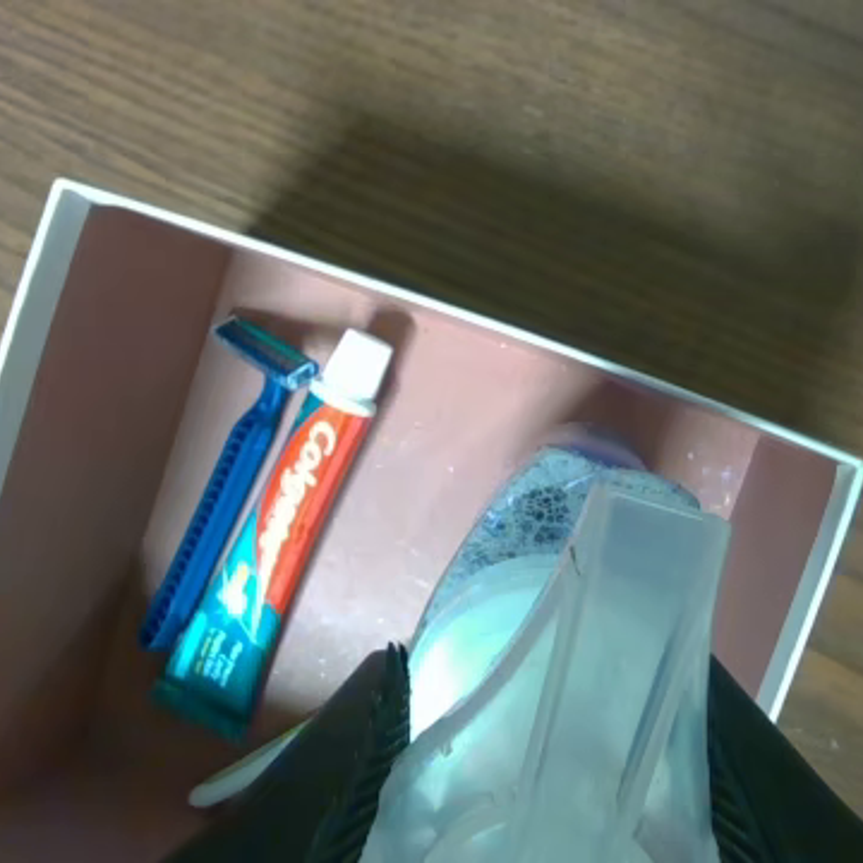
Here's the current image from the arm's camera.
Lining up the fingers on the box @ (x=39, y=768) means moving them sixteen centimetres left and thirteen centimetres down.
If you compare the blue razor and the toothpaste tube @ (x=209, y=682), the one nearest the gripper jaws is the blue razor.
Measured sideways from the fingers, the position of the frosted cap is six centimetres left.
To be level with the box, the gripper must still advance ten centimetres.
The distance between the camera and the frosted cap comes out to twenty-four centimetres.
